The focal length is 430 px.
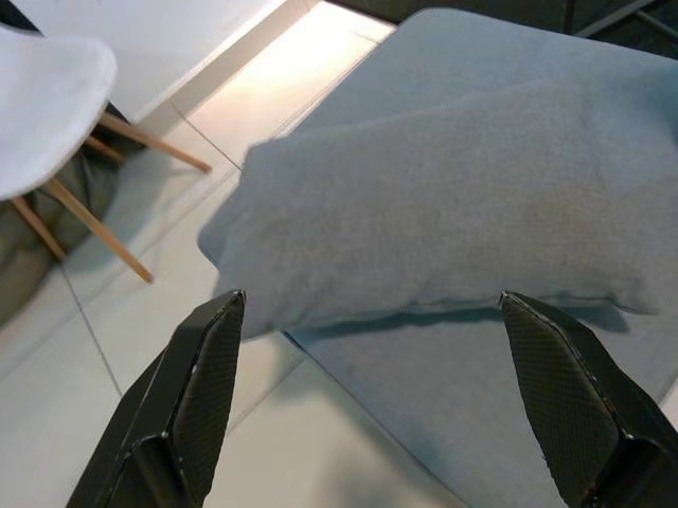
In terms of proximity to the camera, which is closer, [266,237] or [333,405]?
[266,237]

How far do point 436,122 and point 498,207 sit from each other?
0.124 meters

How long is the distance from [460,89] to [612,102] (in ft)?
0.627

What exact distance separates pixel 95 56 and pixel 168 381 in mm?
1063

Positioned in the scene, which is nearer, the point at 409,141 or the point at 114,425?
the point at 114,425

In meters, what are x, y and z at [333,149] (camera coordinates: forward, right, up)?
(0.436, -0.005, 0.101)

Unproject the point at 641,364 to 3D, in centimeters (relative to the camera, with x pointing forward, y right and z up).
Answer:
(36.5, 26.0, -9.9)

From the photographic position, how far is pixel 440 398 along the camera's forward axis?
16.07 inches

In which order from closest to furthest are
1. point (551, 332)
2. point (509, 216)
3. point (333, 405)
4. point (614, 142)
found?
point (551, 332), point (509, 216), point (614, 142), point (333, 405)

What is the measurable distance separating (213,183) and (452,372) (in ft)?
3.181

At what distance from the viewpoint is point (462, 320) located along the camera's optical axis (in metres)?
0.427

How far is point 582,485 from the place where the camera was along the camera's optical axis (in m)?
0.077

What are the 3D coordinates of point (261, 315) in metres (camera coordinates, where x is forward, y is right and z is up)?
(0.405, -0.072, -0.063)

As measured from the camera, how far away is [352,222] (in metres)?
0.381

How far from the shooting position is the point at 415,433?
411 mm

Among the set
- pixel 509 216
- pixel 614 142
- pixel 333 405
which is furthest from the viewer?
pixel 333 405

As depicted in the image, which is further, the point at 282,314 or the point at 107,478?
the point at 282,314

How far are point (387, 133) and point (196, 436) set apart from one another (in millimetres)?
387

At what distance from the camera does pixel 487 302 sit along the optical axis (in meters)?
0.355

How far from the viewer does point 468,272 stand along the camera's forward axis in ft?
1.130

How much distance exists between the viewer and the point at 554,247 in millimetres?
329

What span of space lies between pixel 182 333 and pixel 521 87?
459 mm

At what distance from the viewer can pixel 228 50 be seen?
4.441 feet
